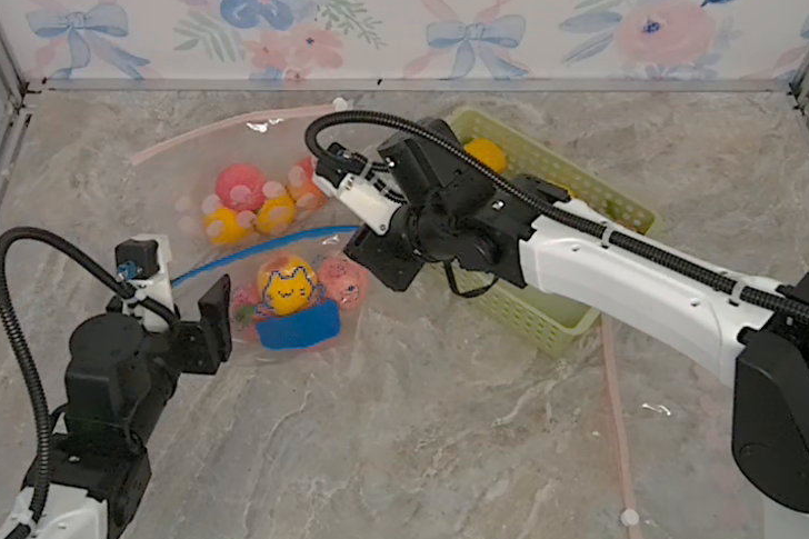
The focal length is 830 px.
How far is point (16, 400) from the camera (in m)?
0.921
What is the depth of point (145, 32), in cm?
119.3
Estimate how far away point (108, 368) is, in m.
0.632
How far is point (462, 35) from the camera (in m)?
1.199
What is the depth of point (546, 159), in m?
1.060
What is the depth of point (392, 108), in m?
1.213
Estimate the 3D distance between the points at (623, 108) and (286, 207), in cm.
52.8
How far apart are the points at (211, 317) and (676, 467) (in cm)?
51.8
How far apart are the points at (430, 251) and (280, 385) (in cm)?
30.0
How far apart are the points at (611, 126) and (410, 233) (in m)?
0.540
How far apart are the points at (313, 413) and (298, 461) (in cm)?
5.5
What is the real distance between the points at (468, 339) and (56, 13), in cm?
71.7
